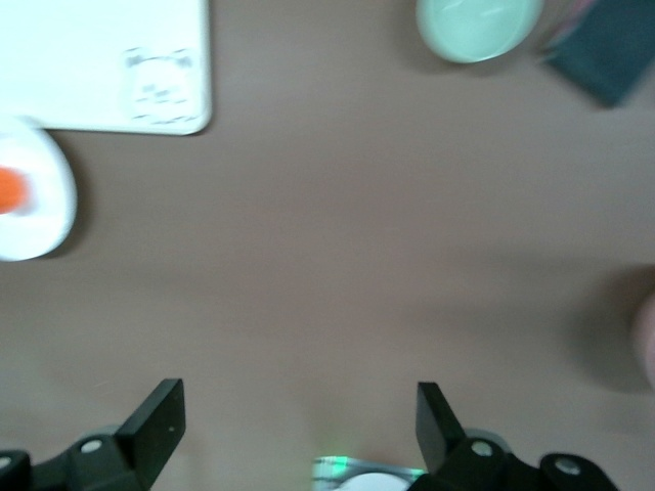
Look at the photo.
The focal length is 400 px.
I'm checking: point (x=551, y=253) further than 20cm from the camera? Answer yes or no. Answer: yes
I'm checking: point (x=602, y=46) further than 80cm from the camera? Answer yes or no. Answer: no
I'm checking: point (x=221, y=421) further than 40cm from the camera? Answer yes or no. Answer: yes
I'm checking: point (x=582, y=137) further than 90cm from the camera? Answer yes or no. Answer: no
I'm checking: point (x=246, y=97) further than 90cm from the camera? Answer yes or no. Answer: no
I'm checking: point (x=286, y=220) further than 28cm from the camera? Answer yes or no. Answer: yes
